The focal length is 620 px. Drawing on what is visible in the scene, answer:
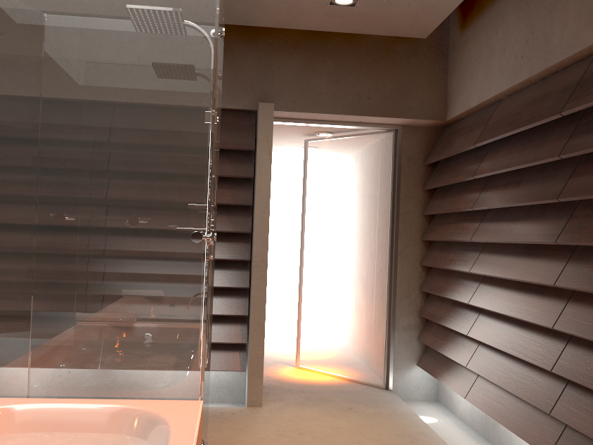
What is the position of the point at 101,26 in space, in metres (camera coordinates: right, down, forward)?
(-0.73, -0.73, 2.32)

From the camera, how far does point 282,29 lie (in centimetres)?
438

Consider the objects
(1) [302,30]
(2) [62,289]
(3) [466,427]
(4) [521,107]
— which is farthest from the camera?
(1) [302,30]

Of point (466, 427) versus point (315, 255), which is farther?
point (315, 255)

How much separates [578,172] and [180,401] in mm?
1925

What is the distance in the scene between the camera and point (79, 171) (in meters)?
2.30

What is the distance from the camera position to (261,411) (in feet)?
13.0

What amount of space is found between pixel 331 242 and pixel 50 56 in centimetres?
318

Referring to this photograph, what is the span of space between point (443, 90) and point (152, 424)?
129 inches

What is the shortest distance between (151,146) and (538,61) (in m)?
2.02

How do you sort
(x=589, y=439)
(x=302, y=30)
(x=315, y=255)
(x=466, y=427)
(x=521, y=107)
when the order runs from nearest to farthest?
(x=589, y=439) → (x=521, y=107) → (x=466, y=427) → (x=302, y=30) → (x=315, y=255)

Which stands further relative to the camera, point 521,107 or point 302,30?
point 302,30

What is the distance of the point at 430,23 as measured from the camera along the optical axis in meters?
3.94

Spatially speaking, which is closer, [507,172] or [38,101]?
[38,101]

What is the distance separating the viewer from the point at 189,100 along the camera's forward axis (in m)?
2.35

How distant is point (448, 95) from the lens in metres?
4.47

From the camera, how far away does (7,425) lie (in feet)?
6.93

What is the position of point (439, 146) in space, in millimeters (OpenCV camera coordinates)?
(1045, -554, 4568)

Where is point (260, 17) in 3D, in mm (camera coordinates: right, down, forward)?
(-229, -1293, 3956)

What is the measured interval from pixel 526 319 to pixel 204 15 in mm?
2017

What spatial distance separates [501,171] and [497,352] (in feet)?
3.30

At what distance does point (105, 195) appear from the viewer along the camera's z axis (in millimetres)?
2314

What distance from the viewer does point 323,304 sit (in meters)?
5.17
